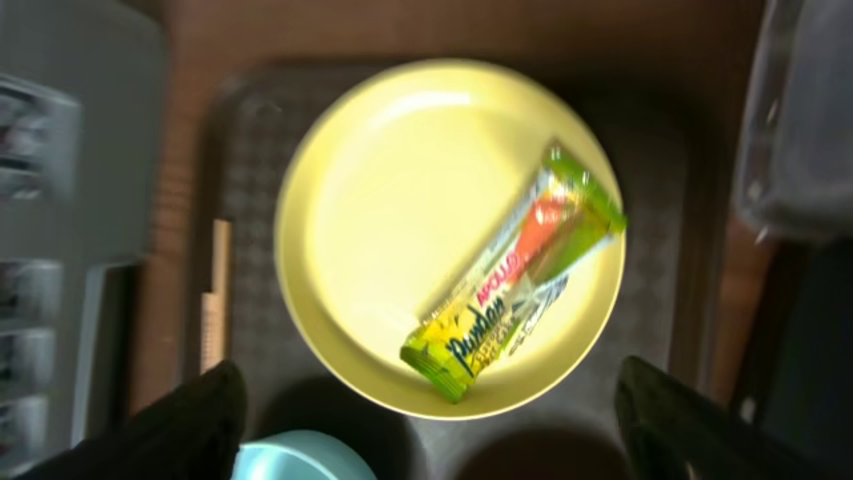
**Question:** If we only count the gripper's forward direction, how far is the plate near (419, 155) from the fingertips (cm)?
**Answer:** 17.2 centimeters

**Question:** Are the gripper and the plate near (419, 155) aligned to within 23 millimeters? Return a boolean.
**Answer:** True

